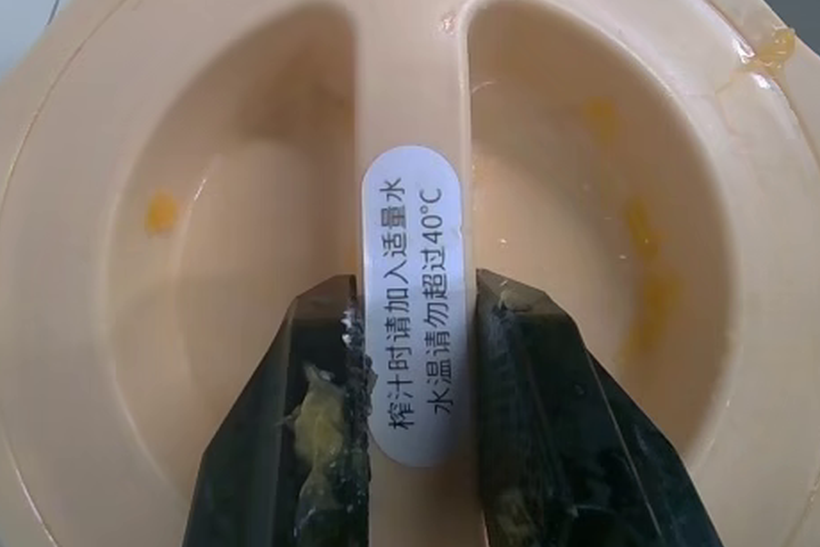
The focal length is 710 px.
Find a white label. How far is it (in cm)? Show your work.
Position in the image: (412, 198)
Edges: (409, 146), (421, 465)
Size in the image = √((421 − 409)² + (465 − 146)²) = 319 px
Actual size ≈ 4.2 cm
Depth = focal length × actual size / size in the image = 710 × 4.2 / 319 = 9.3 cm
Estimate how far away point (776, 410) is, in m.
0.10
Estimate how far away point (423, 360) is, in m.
0.09
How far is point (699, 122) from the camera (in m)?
0.11
